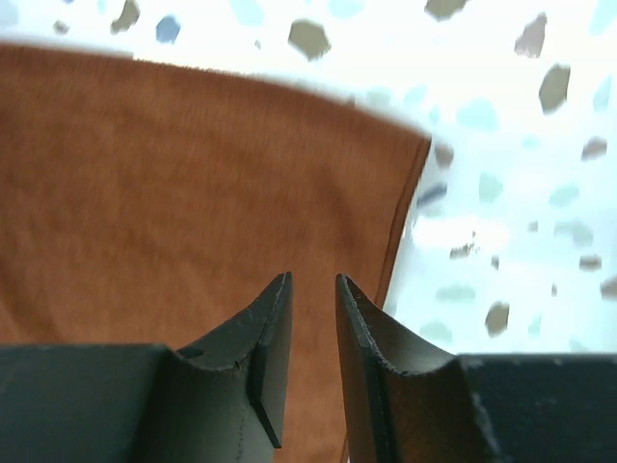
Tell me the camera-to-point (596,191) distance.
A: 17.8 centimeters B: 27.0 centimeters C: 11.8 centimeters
A: 17.8 centimeters
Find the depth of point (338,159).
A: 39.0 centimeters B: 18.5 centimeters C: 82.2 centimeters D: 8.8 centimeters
B: 18.5 centimeters
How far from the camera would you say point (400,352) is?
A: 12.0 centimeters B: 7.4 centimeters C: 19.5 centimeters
B: 7.4 centimeters
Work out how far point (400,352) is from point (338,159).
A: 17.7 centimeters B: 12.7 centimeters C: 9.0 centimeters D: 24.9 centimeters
B: 12.7 centimeters
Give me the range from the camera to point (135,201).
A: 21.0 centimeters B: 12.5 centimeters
A: 21.0 centimeters
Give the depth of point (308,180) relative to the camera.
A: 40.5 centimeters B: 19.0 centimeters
B: 19.0 centimeters
